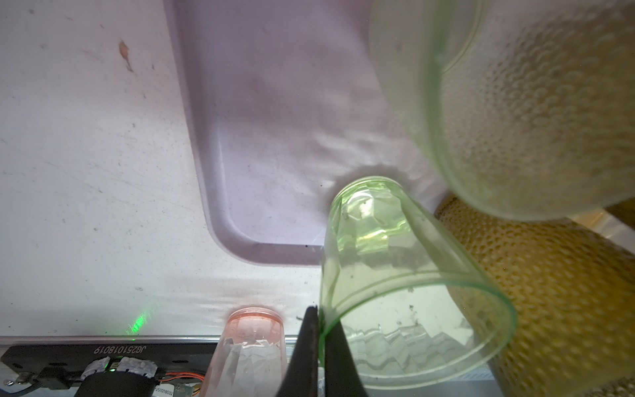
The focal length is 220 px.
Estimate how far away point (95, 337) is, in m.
0.215
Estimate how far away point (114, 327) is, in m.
0.207
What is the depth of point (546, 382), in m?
0.075
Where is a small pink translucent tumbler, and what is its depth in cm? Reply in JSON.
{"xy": [248, 366], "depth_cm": 17.3}
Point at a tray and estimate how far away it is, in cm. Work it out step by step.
Pixel: (294, 127)
Edges: (191, 142), (387, 103)
Apparent span = √((387 − 191)² + (142 − 103)²) = 200 px
Physical span ≈ 9.9 cm
Distance = focal length × physical span ÷ apparent span = 220 × 9.9 ÷ 200 = 10.9 cm
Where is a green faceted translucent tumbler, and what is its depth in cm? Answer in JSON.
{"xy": [404, 350], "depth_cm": 11.2}
